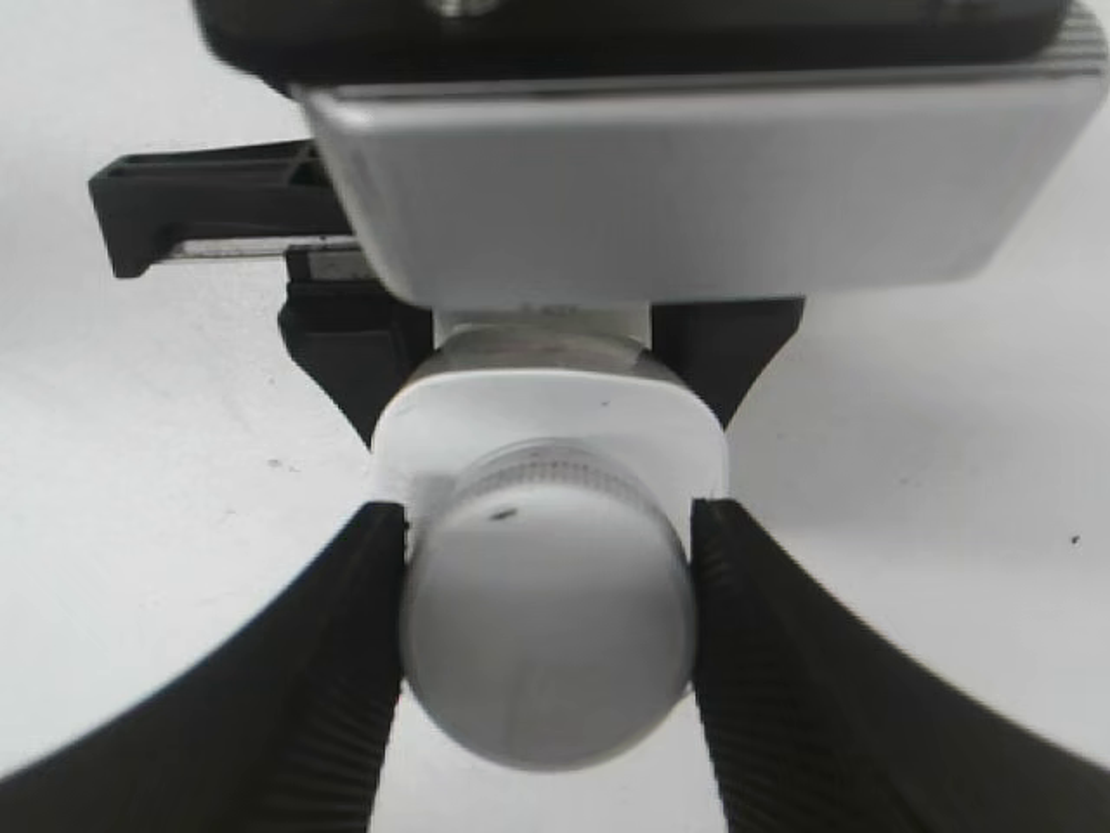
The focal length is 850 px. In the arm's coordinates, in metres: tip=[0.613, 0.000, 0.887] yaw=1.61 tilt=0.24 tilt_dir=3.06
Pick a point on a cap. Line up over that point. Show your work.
Cap: at (541, 599)
Going straight down, the gripper lands at: (551, 563)
Gap right in the image ≈ -0.002 m
Gap up in the image ≈ 0.003 m
Image right, in the arm's axes = (cos(yaw), sin(yaw)) = (cos(1.61), sin(1.61)) = (-0.039, 0.999)
Image up, in the arm's axes = (-sin(yaw), cos(yaw)) = (-0.999, -0.039)
Move = gap right × image right + gap up × image up = -0.002 × (-0.039, 0.999) + 0.003 × (-0.999, -0.039) = (-0.003, -0.002) m
Target = tip + move = (0.613, 0.000) + (-0.003, -0.002) = (0.610, -0.002) m
Distance to move = √((-0.003)² + (-0.002)²) = 0.004 m
Lined up before moving (within 0.02 m)? 0.004 < 0.02, so yes
